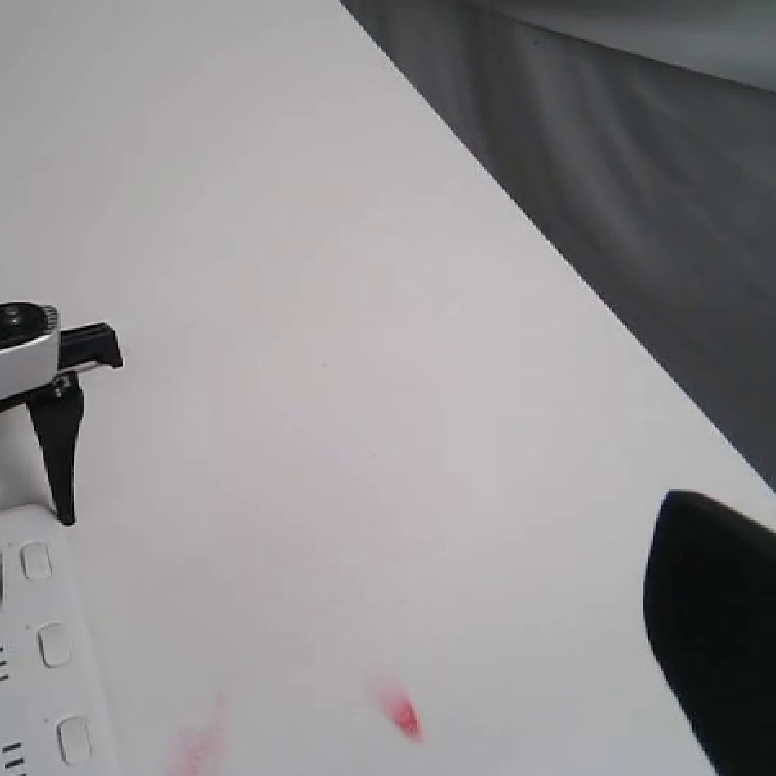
1. Q: lateral offset of the faint pink stain @ 200,750 from the end effector's fingertips. Answer in a sentence.
That's 5.3 cm left.
2. Before grasping the power strip, what lateral and vertical alignment move is needed? Answer in a sentence.
The move is 12.4 cm left and 19.9 cm down.
3. From the hand camera, give the faint pink stain @ 200,750's vertical offset from the gripper centerline. Answer in a sentence.
That's 23.4 cm down, gripper frame.
4. What's the remaining forward stroke to the power strip? Answer in a sentence.
That'd be 18.0 cm.
5. In the approach direction, what's the distance between the fingertips and the faint pink stain @ 200,750? Answer in a sentence.
That'd be 19.7 cm.
